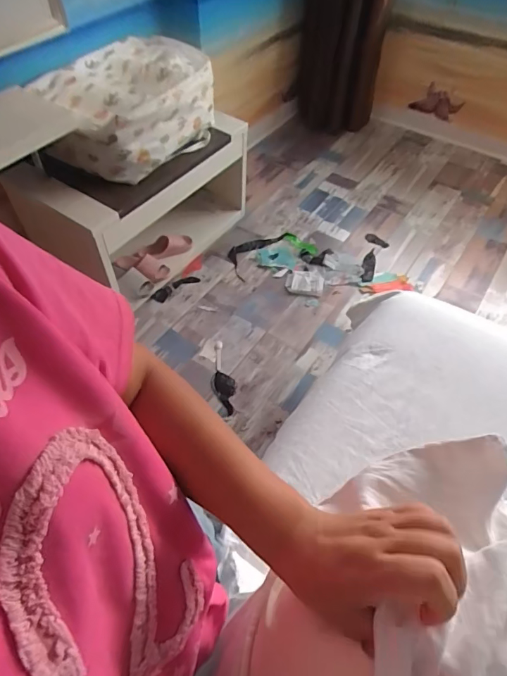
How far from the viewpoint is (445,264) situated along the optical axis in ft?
6.664

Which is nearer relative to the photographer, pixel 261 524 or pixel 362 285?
pixel 261 524

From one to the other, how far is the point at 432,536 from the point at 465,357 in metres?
0.878

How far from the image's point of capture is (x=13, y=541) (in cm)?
21.5

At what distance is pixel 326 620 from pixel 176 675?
0.154m

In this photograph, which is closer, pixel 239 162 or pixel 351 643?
pixel 351 643

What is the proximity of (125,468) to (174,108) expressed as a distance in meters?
1.497

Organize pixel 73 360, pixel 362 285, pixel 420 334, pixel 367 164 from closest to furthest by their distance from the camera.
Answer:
1. pixel 73 360
2. pixel 420 334
3. pixel 362 285
4. pixel 367 164

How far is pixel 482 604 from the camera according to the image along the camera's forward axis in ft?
0.915

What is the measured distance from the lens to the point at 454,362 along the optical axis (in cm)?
104.4

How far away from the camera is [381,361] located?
105.7 cm

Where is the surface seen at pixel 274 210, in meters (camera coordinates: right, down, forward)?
(0.113, -0.670, 2.242)

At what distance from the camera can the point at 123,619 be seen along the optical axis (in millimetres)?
296

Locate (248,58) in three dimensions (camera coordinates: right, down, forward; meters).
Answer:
(-0.024, -1.295, 1.979)

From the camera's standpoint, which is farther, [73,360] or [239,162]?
[239,162]

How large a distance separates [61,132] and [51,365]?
4.813 ft

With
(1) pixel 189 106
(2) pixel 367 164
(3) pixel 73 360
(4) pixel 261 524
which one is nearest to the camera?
(3) pixel 73 360

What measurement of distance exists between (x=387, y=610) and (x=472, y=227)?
7.558ft

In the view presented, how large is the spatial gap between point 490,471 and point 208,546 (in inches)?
10.24

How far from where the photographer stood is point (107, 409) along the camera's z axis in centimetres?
29.1

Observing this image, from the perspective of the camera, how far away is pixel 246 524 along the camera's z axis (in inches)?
13.50

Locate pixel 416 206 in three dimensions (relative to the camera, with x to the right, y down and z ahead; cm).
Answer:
(87.1, -70.2, 228.6)

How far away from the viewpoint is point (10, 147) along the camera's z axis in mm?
1483
